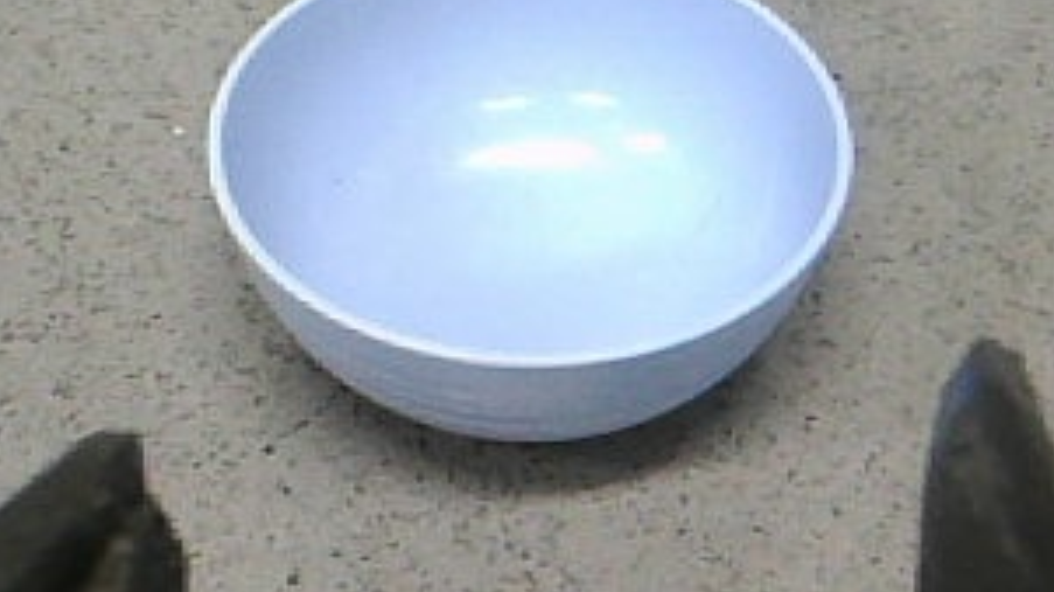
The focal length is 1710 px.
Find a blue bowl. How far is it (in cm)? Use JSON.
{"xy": [530, 180], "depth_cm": 40.8}
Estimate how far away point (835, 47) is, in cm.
46.8
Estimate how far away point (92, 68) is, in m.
0.450
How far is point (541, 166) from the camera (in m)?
0.410
